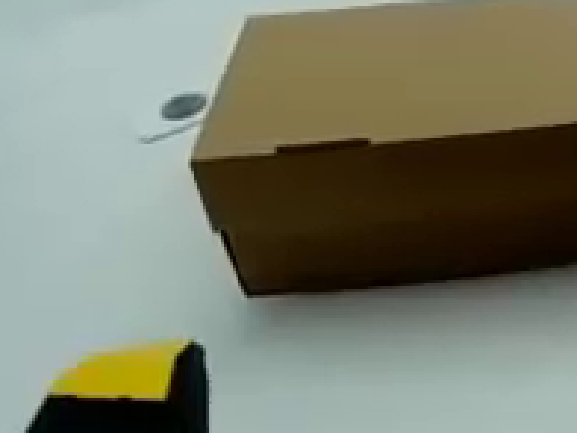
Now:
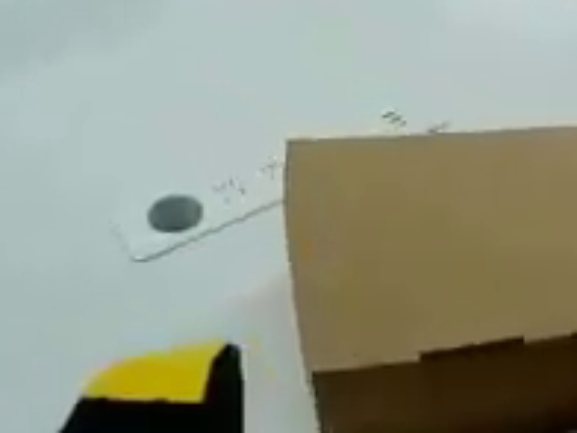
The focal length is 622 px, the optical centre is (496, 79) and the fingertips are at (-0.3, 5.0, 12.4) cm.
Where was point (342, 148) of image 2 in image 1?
[295, 19]
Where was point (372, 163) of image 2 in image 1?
[319, 28]
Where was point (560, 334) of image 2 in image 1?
[411, 139]
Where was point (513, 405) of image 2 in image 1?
[418, 231]
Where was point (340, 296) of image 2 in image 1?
[241, 113]
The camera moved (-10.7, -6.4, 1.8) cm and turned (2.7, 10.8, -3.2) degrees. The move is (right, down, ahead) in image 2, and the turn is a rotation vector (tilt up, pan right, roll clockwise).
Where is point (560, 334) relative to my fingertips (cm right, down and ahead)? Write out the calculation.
Same point in image 1: (411, 139)
Lens distortion: noticeable, but triangulation still works here
Corrected for the turn = (411, 139) rotated by (-2.7, -10.8, 3.2) degrees = (282, 164)
Shift in x = 282 − 560 = -278 px
Pixels from centre = 282 − 496 = -214 px
Depth = (focal length × move right − pixels from centre × move ahead) / shift = (622 × (-10.7) − (-214) × 1.8) / (-278) = (-6655.4 − (-385.2)) / (-278) = -6270.2 / (-278) = 22.6 cm
Right of the camera ≈ 2.5 cm
Down from the camera ≈ 9.9 cm
Offset = (right, down, depth) − fingertips = (2.5, 9.9, 22.6) − (-0.3, 5.0, 12.4) = (2.8, 4.9, 10.2) cm
Is that point where the fingertips would close? no
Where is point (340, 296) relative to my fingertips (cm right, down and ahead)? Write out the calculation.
Same point in image 1: (241, 113)
Lens distortion: noticeable, but triangulation still works here
Corrected for the turn = (241, 113) rotated by (-2.7, -10.8, 3.2) degrees = (87, 128)
Shift in x = 87 − 340 = -253 px
Pixels from centre = 87 − 496 = -409 px
Depth = (focal length × move right − pixels from centre × move ahead) / shift = (622 × (-10.7) − (-409) × 1.8) / (-253) = (-6655.4 − (-736.2)) / (-253) = -5919.2 / (-253) = 23.4 cm
Right of the camera ≈ -6.3 cm
Down from the camera ≈ 8.7 cm
Offset = (right, down, depth) − fingertips = (-6.3, 8.7, 23.4) − (-0.3, 5.0, 12.4) = (-6.0, 3.7, 11.0) cm
Is that point where the fingertips would close? no
